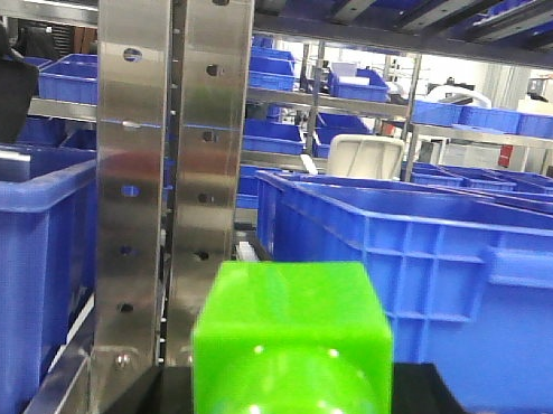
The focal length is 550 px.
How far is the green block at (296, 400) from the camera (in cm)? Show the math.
Real size: about 3.2 cm
Opposite edges: (195, 400), (390, 400)
Apparent size = 390 - 195 = 195 px
Distance = focal length * real size / apparent size = 550 * 3.2 / 195 = 9.0 cm
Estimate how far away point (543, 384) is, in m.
0.470
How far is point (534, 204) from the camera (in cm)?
95.5
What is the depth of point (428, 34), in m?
1.187
